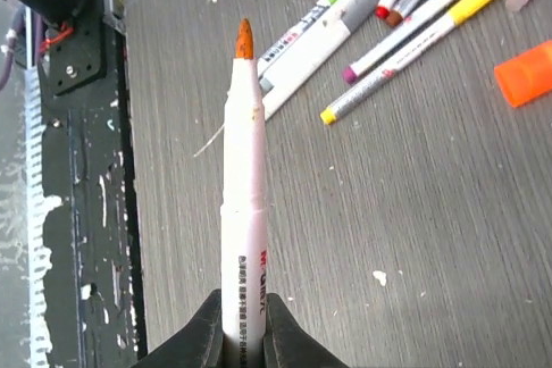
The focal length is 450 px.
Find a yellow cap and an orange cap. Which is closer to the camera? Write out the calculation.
Yellow cap: at (468, 10), depth ≈ 27.5 cm
Orange cap: at (536, 72), depth ≈ 24.9 cm
Comparison: 24.9 < 27.5
Closer to the camera: orange cap
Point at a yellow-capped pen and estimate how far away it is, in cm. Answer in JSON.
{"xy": [344, 106], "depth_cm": 30.8}
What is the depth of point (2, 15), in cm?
52.6
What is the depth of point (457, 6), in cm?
27.8
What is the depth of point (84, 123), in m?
0.430
